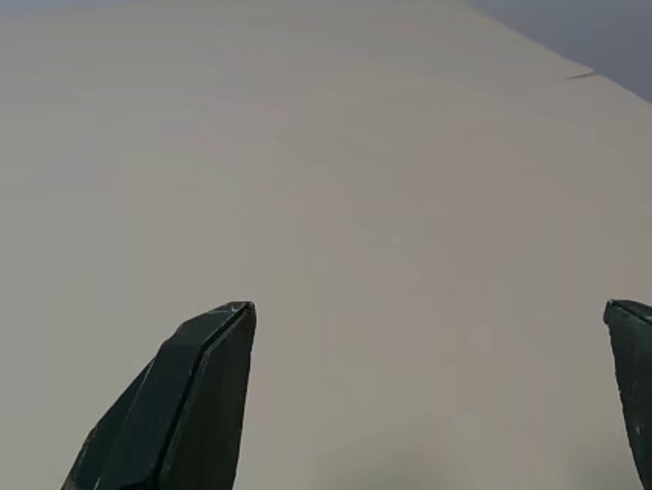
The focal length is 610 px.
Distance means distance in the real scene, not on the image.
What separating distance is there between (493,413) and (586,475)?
38 mm

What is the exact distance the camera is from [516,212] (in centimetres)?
32.4

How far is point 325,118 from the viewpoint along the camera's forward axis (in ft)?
1.554

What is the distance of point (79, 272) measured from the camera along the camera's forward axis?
1.061 feet

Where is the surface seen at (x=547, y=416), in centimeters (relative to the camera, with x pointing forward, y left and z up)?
(20.3, -7.8, -6.0)

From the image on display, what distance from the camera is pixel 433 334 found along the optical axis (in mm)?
248

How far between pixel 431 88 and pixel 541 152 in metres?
0.148

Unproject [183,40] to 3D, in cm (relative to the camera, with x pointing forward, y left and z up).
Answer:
(70.9, 15.7, 22.6)

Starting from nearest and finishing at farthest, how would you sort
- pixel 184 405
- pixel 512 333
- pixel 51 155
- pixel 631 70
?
1. pixel 184 405
2. pixel 512 333
3. pixel 51 155
4. pixel 631 70

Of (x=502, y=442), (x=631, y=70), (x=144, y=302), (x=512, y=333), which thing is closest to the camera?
(x=502, y=442)

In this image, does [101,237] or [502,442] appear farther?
[101,237]

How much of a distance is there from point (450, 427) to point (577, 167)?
0.719 ft

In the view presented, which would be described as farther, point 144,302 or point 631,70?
point 631,70

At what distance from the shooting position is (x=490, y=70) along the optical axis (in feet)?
1.734

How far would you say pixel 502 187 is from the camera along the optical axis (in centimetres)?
35.0

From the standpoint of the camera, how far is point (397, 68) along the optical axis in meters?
0.558

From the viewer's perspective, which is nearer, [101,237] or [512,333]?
[512,333]

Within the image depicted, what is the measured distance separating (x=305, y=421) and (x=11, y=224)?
0.253 m

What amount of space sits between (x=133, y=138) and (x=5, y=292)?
198 mm

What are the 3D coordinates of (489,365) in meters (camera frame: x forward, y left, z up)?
(0.229, -0.063, -0.047)

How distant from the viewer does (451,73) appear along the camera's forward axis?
0.531 m

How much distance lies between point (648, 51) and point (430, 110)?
0.821m

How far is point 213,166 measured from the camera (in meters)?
0.421
